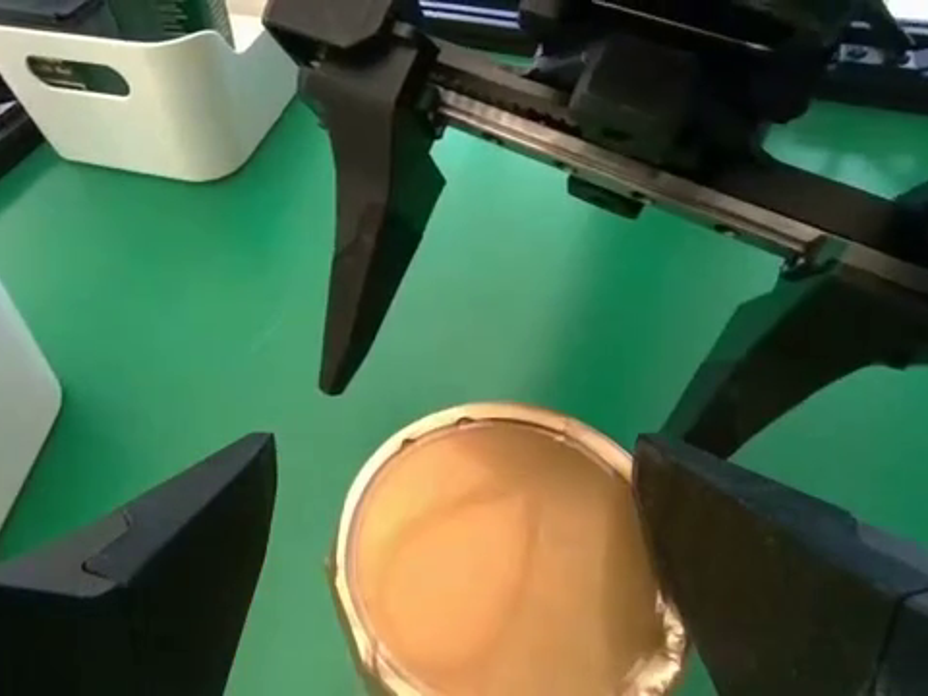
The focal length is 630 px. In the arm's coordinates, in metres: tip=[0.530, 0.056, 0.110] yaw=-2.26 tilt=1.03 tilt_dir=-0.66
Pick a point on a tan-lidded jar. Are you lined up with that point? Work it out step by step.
Tan-lidded jar: at (501, 602)
Where the gripper would land, going straight down: (437, 489)
Offset right in the image ≈ 0.010 m
Offset up in the image ≈ -0.020 m
Image right, in the arm's axes = (cos(yaw), sin(yaw)) = (cos(-2.26), sin(-2.26)) = (-0.636, -0.772)
Image up, in the arm's axes = (-sin(yaw), cos(yaw)) = (0.772, -0.636)
Move = offset right × image right + offset up × image up = 0.010 × (-0.636, -0.772) + (-0.020) × (0.772, -0.636) = (-0.022, 0.005) m
Goal = tip + move = (0.530, 0.056) + (-0.022, 0.005) = (0.508, 0.061) m
Length of the move = √((-0.022)² + 0.005²) = 0.023 m
Lined up (within 0.02 m)? 0.023 ≥ 0.02, so no
